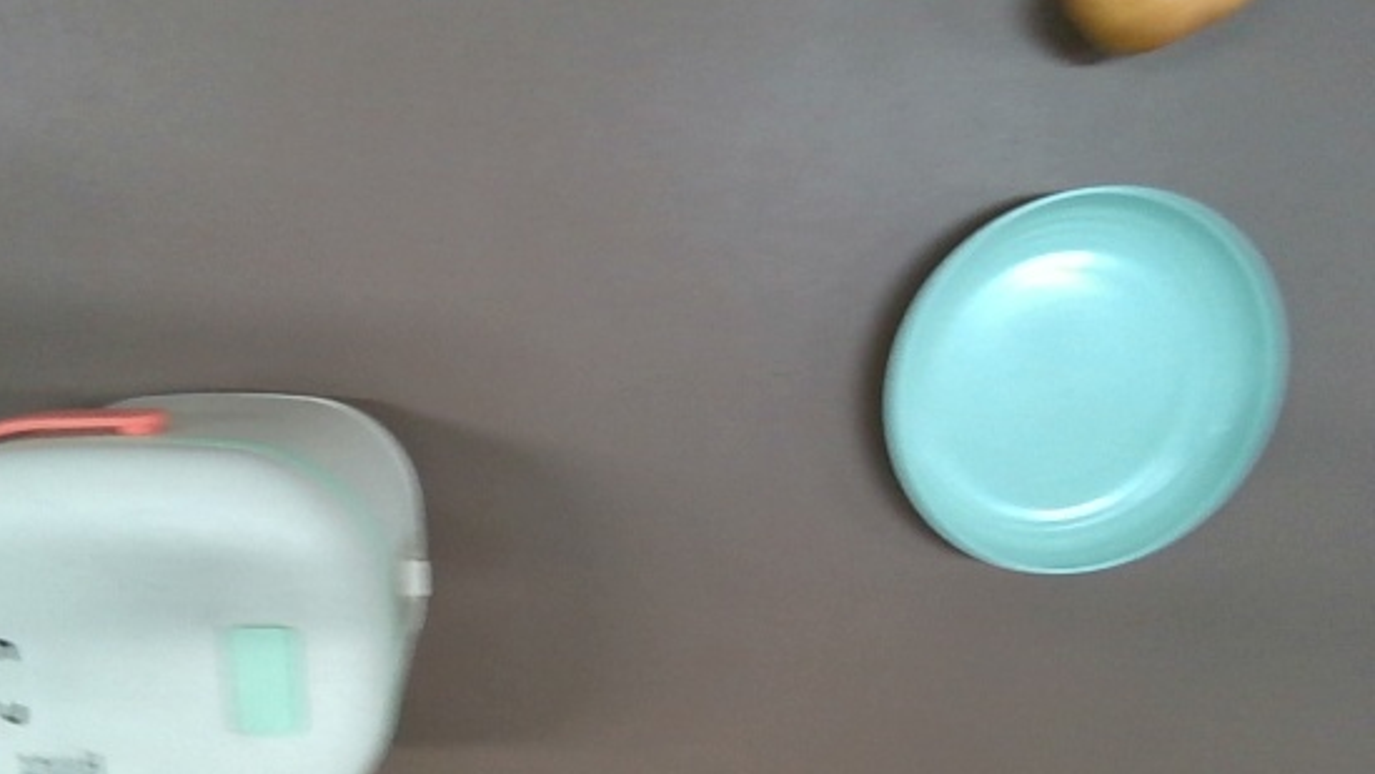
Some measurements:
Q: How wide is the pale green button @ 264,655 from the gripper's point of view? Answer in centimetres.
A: 2.6 cm
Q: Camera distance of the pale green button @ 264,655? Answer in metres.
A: 0.349 m
